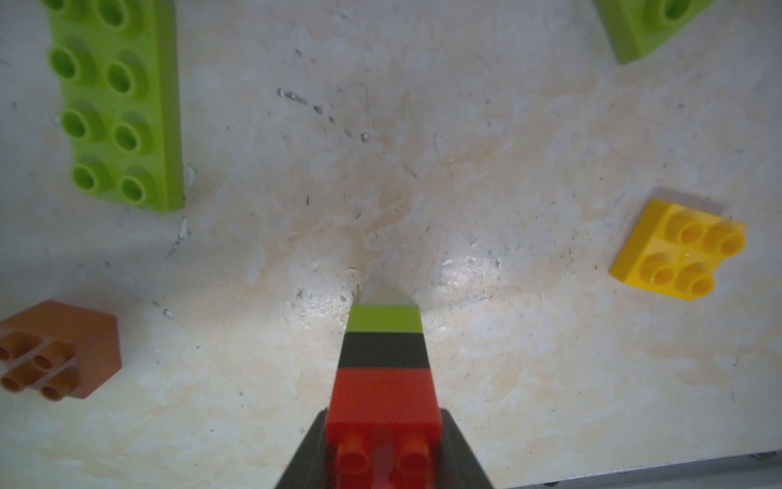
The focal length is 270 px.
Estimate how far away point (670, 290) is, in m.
0.11
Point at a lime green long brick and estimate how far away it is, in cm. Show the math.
Location: (370, 318)
Opposite edges: (348, 318), (420, 319)
Apparent size = √((420 − 348)² + (319 − 318)²) = 72 px
Physical size ≈ 2.9 cm
Depth = focal length × physical size / apparent size = 270 × 2.9 / 72 = 10.9 cm
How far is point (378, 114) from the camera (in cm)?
9.4
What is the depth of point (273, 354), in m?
0.13
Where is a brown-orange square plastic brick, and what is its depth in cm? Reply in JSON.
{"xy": [66, 357], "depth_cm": 11.2}
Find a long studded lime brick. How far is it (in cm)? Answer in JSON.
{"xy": [112, 53], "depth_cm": 8.1}
